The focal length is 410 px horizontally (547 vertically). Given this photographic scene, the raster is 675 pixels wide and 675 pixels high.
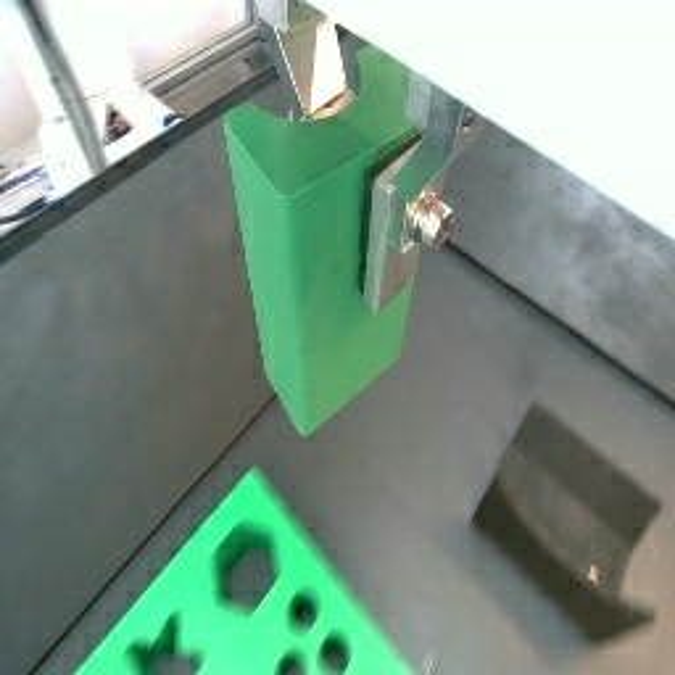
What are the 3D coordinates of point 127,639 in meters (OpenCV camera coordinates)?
(-0.145, 0.162, 0.294)

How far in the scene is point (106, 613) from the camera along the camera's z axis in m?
0.346

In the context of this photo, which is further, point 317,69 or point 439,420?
point 439,420

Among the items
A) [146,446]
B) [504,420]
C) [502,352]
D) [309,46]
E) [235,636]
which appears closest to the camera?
[309,46]

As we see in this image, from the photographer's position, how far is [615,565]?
35.6cm

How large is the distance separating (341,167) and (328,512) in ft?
1.029

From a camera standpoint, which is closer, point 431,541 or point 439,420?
point 431,541

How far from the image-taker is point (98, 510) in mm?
348

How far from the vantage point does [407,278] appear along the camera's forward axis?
0.157 m

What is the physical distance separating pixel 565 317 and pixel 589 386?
2.60 inches

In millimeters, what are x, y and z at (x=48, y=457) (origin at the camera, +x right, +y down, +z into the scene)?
(-225, 70, 328)

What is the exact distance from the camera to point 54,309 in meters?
0.329

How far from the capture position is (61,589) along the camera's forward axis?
0.334 metres

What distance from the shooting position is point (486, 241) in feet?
1.730

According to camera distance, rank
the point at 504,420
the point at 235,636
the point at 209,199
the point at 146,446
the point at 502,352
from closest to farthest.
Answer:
the point at 235,636
the point at 146,446
the point at 209,199
the point at 504,420
the point at 502,352

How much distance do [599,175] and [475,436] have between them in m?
0.386

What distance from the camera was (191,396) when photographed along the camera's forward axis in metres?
0.390

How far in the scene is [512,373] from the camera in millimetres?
459

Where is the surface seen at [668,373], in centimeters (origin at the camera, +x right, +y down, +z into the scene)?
(35.8, 2.6, 43.3)

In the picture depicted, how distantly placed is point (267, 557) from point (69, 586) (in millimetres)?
162

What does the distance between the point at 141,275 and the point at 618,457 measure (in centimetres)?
47.8

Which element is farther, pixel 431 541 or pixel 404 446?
pixel 404 446

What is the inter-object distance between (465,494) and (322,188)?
34.0cm
